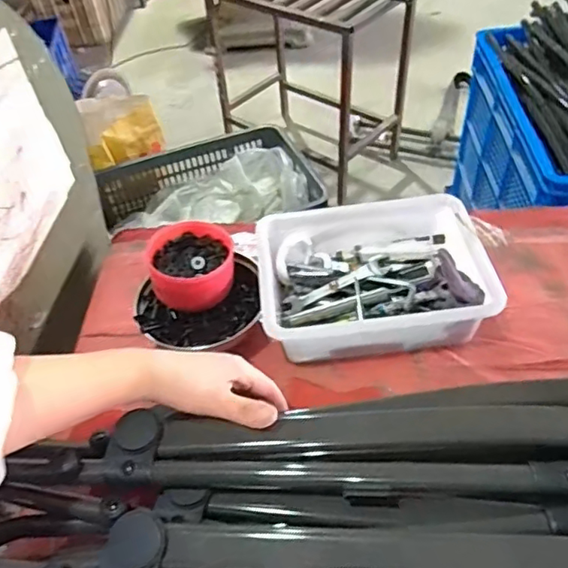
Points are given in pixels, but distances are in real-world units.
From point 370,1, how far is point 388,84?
2.172 feet

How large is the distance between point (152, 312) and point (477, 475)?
370mm

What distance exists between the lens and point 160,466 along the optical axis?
44.4 cm

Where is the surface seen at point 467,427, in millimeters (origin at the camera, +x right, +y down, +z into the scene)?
(139, 109, 431)

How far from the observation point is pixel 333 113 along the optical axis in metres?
2.380

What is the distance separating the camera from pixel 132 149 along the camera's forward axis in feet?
5.776

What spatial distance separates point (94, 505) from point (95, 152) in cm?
140.7

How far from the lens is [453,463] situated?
418 mm

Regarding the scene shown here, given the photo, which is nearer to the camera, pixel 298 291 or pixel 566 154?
pixel 298 291

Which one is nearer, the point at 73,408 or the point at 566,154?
the point at 73,408

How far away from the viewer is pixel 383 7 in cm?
171.7

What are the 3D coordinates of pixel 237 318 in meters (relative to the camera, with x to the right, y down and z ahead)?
(-0.050, 0.037, 0.617)

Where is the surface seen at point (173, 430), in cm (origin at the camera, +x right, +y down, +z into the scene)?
(-8.9, 11.8, 46.1)

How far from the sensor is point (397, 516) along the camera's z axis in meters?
0.410

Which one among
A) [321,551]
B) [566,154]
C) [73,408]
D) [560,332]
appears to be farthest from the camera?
[566,154]

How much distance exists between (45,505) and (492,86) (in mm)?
1388

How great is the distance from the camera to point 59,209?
71.9cm

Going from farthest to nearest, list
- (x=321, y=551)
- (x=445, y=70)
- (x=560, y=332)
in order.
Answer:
(x=445, y=70)
(x=560, y=332)
(x=321, y=551)

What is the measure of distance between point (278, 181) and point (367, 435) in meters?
1.269

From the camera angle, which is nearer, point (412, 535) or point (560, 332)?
point (412, 535)

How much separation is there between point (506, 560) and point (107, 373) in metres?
0.309

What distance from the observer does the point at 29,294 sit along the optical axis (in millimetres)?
662

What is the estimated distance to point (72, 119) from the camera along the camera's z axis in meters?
0.734
